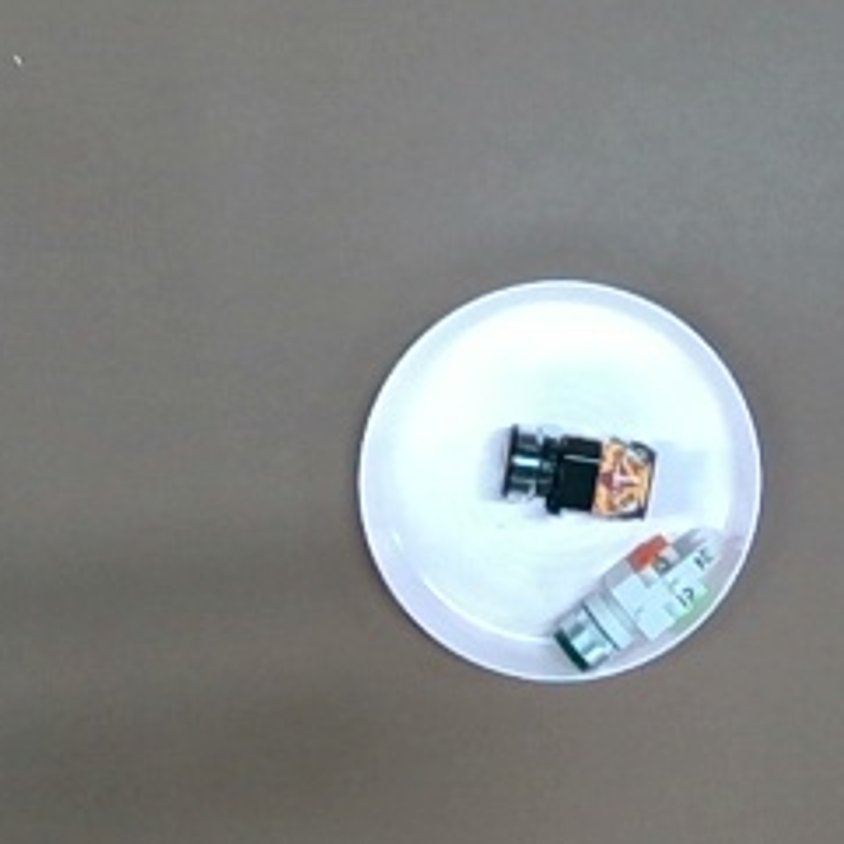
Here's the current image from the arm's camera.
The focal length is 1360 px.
Give me the width of the plate, please. Tell me briefly.

I'd say 0.186 m.

How far from the camera would you say the plate is? Tell me briefly.

Approximately 0.631 m.

